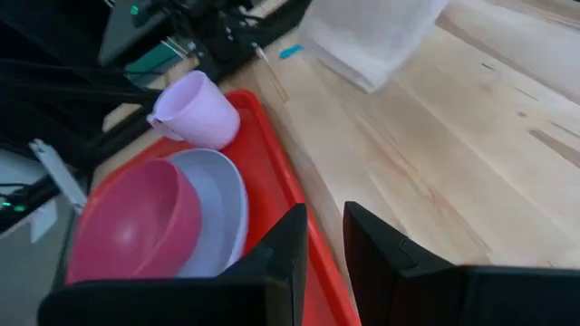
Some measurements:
**left/right distance from the fingertips to the napkin at (372,37)
(a) 5.4cm to the left
(b) 5.4cm to the right**
b

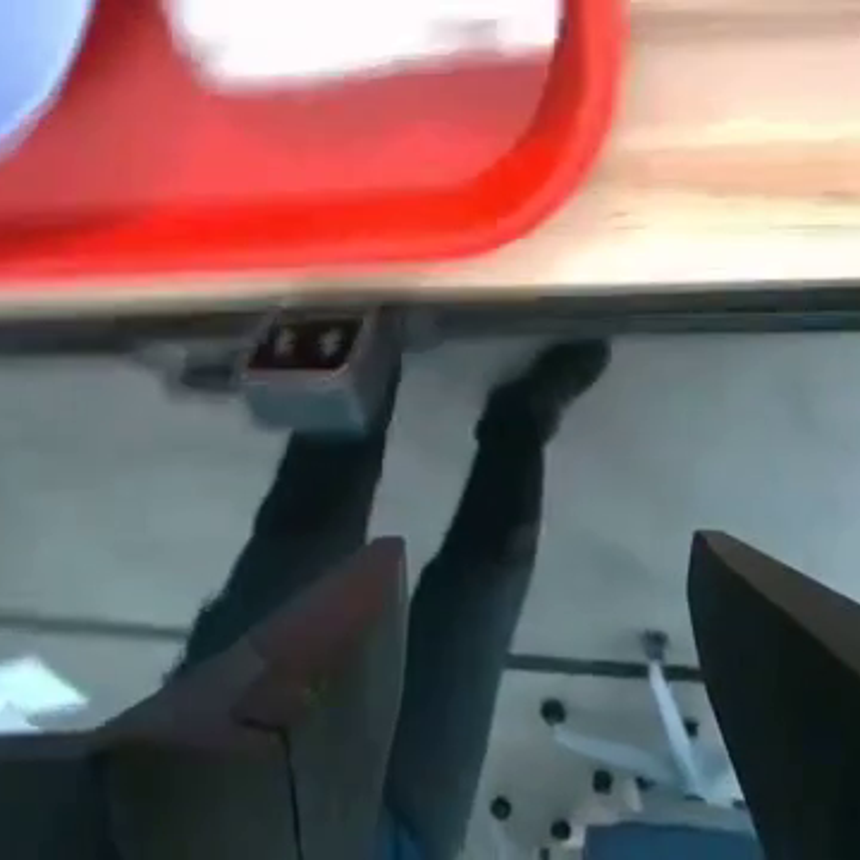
**left/right distance from the fingertips to the tray at (295,177)
(a) 7.5cm to the left
(b) 7.5cm to the right**
a

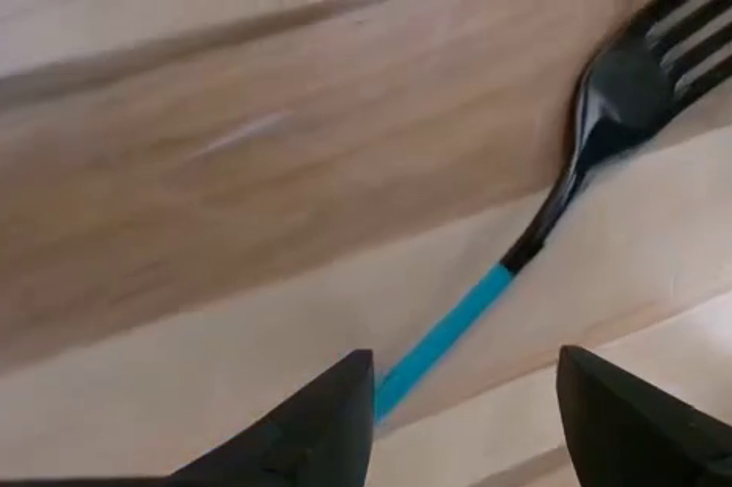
**left/right distance from the fingertips to the fork at (594,115)
(a) 2.6cm to the left
(b) 2.6cm to the right**
b

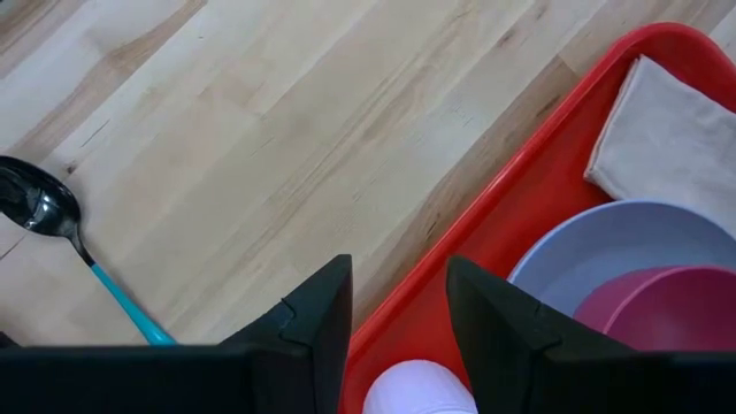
**left/right distance from the fingertips to the teal-handled spoon at (46,209)
(a) 23.4cm to the left
(b) 23.4cm to the right**
a

